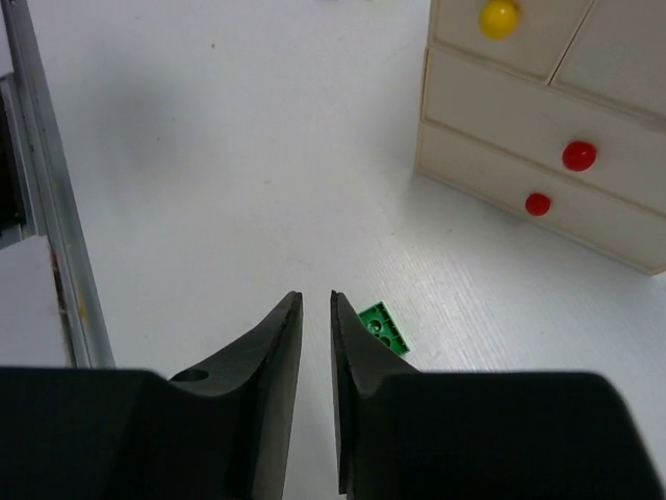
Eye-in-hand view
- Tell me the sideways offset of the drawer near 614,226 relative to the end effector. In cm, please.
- Right 22.5 cm.
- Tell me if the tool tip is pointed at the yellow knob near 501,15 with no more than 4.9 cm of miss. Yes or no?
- No.
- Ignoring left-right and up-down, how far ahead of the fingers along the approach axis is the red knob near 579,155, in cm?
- 13.2 cm.
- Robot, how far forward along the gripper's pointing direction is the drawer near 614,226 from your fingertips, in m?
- 0.137 m.
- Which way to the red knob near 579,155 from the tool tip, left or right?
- Right.
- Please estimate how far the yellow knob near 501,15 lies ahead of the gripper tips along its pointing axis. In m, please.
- 0.140 m.
